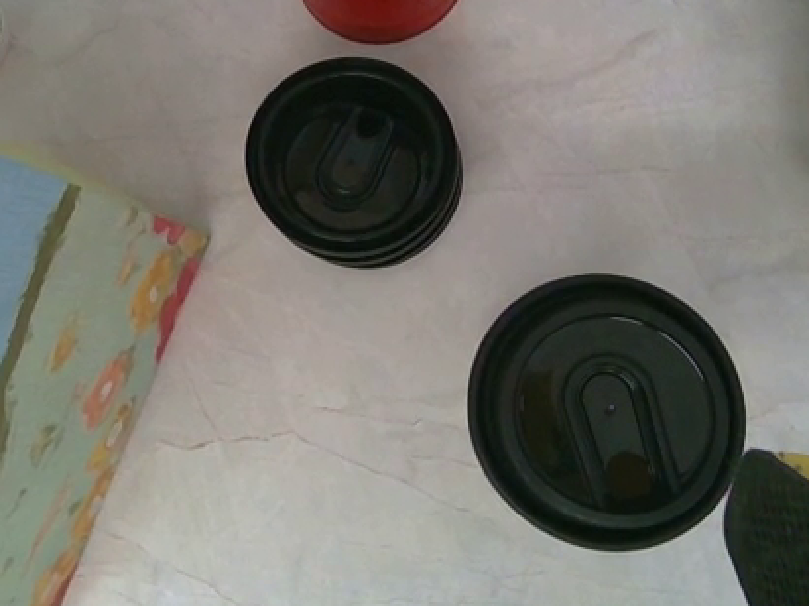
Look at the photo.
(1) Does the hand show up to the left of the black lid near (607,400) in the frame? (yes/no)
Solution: Yes
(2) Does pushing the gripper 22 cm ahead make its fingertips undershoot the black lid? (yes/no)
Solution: No
